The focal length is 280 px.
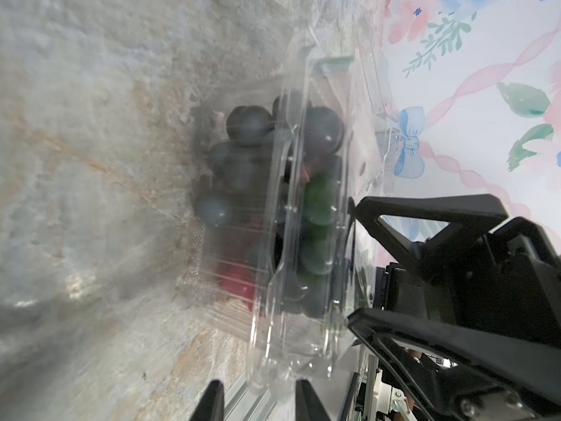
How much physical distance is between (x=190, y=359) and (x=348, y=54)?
364 millimetres

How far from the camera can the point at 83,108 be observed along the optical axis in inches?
3.51

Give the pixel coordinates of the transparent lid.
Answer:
[337,252]

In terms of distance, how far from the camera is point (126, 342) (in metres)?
0.107

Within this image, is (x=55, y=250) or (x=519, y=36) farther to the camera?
(x=519, y=36)

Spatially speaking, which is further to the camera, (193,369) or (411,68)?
(411,68)

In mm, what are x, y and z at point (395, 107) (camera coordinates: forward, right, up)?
(658, 250, 209)

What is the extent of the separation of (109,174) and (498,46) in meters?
0.711

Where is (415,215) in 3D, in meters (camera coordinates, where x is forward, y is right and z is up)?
(0.143, 0.065, -0.003)

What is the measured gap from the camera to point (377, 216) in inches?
6.23

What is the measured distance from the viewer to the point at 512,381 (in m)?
0.101

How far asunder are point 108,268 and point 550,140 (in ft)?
2.404

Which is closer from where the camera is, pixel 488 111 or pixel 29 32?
pixel 29 32

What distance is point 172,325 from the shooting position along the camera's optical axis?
13.0cm

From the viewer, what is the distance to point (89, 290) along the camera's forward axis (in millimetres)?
93

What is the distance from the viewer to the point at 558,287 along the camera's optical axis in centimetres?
13.5

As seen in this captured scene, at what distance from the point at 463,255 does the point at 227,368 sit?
158 mm

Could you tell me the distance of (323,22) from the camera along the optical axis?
0.282 m
